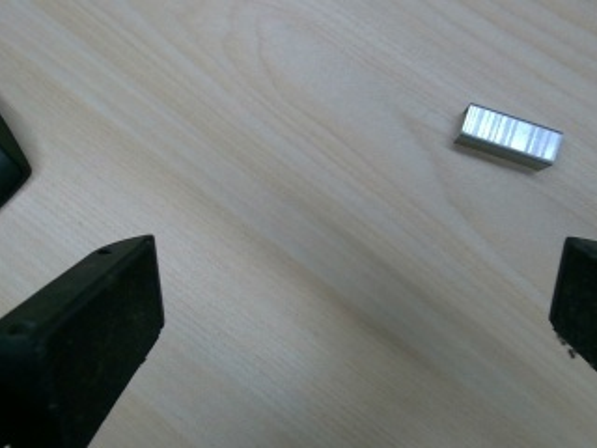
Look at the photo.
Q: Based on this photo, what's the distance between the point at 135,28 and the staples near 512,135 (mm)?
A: 155
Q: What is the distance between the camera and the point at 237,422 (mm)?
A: 157
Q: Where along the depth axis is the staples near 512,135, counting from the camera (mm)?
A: 139
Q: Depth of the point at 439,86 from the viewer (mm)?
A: 153
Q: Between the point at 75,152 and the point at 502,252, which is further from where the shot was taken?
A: point at 75,152
